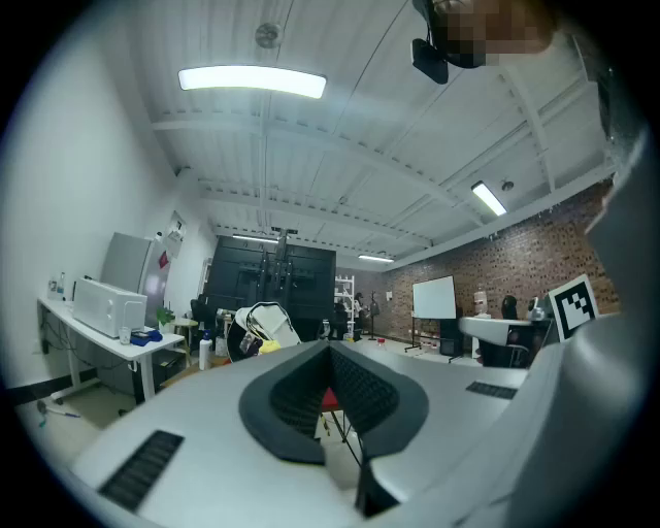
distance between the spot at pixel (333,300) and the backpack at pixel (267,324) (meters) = 0.9
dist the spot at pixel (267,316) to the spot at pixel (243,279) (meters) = 0.8
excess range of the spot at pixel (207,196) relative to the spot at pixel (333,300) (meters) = 0.8
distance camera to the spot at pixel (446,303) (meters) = 3.0
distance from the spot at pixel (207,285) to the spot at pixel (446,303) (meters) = 4.3
